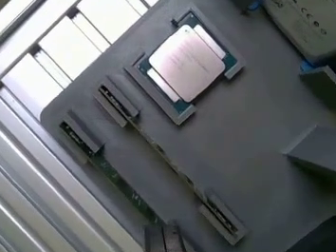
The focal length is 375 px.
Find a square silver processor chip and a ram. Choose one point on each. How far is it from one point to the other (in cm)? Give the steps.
Square silver processor chip: pixel (189, 66), depth: about 25.6 cm
Ram: pixel (127, 188), depth: about 26.5 cm
Difference in the image plane: about 9.5 cm
Depth difference = 26.5 - 25.6 = 0.9 cm
Total distance = sqrt(difference in the image plane^2 + depth difference^2) = sqrt(9.5^2 + 0.9^2) = 9.5 cm
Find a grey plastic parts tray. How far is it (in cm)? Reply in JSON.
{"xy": [275, 118], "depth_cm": 27.0}
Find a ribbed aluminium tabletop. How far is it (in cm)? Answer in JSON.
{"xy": [20, 157], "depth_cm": 28.7}
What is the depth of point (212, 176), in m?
0.27
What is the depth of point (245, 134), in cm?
27.1
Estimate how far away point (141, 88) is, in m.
0.27
